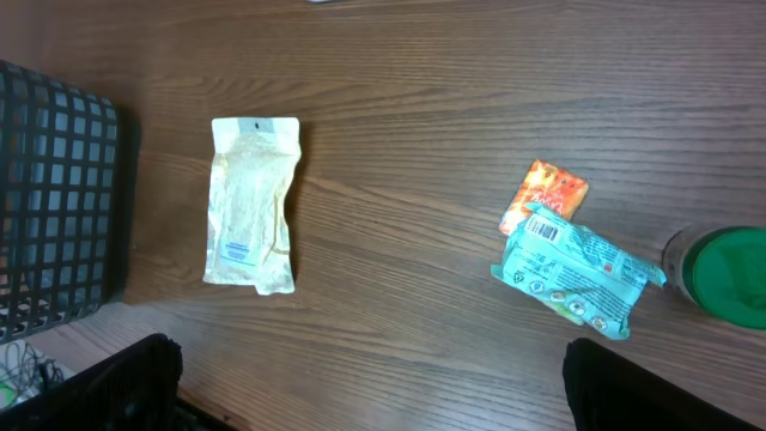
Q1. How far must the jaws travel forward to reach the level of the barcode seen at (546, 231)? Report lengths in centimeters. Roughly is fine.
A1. 23 cm in the pointing direction.

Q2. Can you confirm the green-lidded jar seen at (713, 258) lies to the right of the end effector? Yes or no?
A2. yes

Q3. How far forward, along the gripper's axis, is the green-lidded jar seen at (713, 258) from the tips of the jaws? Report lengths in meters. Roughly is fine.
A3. 0.15 m in the pointing direction.

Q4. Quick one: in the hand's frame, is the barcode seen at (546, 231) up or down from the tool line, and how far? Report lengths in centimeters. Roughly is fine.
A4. The gripper should go 8 cm down.

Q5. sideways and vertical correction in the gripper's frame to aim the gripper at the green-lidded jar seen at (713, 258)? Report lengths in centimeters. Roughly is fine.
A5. Move 22 cm right and 6 cm down.

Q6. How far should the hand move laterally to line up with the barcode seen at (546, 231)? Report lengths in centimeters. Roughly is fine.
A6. 14 cm right, more or less.

